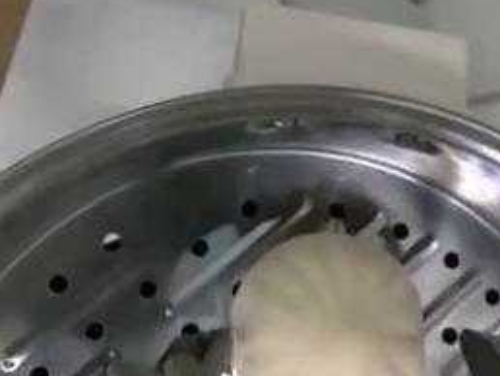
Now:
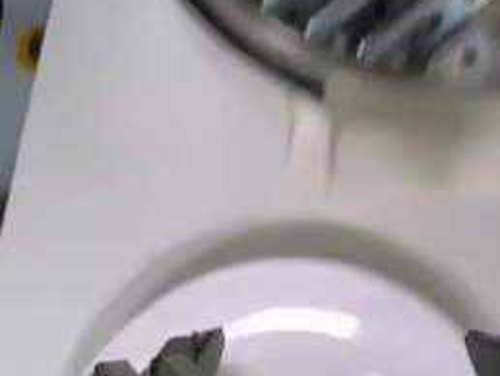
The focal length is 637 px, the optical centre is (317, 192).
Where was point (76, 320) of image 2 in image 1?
out of view
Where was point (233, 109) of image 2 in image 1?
out of view
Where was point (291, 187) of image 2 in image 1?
out of view
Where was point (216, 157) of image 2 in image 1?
out of view
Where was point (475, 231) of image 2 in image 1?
out of view
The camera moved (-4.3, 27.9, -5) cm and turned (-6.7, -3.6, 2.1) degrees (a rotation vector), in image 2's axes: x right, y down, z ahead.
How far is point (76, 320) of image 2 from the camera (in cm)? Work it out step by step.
Match in image 1: out of view, so can't triangulate
Depth by eye ~ 42.3 cm
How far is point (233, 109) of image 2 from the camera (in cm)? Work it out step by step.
Match in image 1: out of view, so can't triangulate
Depth by eye ~ 43.8 cm
